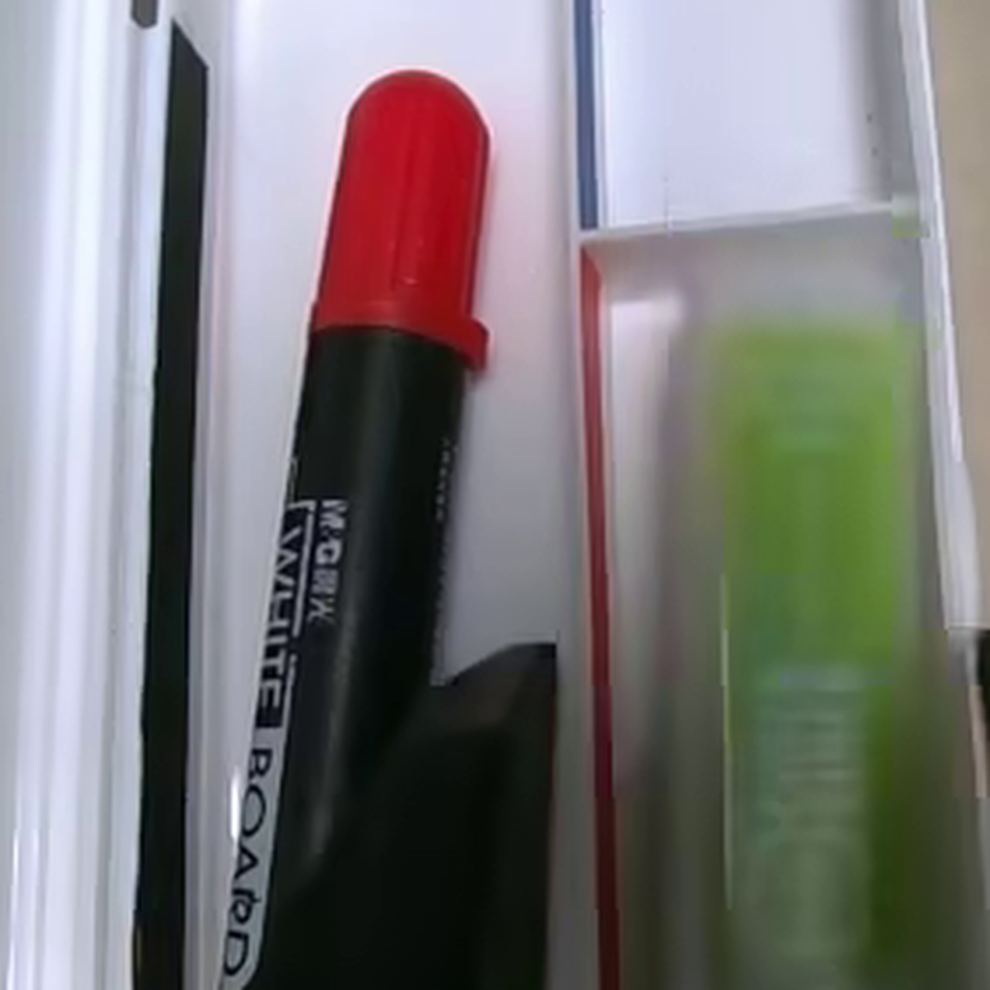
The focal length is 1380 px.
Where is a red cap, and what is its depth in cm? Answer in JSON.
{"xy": [414, 141], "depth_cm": 14.9}
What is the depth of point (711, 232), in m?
0.149
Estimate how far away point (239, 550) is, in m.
0.151
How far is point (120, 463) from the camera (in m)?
0.147
